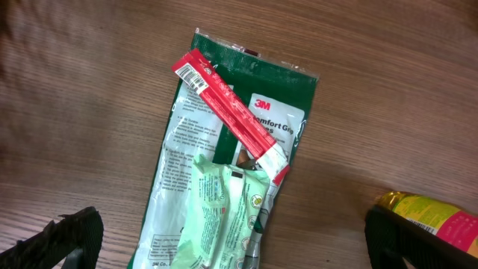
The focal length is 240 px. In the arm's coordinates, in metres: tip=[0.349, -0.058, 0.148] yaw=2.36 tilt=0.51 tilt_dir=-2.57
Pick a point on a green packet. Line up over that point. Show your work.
Green packet: pixel (224, 172)
Where the gripper would land: (222, 178)
Offset right in the picture ≈ 0.001 m
Offset up in the picture ≈ 0.004 m
Picture right, in the arm's axes = (cos(yaw), sin(yaw)) = (cos(2.36), sin(2.36)) = (-0.710, 0.704)
Picture up, in the arm's axes = (-sin(yaw), cos(yaw)) = (-0.704, -0.710)
Move = offset right · picture right + offset up · picture up = 0.001 · (-0.710, 0.704) + 0.004 · (-0.704, -0.710) = (-0.004, -0.002) m
Goal = tip + move = (0.349, -0.058) + (-0.004, -0.002) = (0.345, -0.060) m
Distance to move = √((-0.004)² + (-0.002)²) = 0.004 m
Lined up already (within 0.02 m)? 0.004 < 0.02, so yes
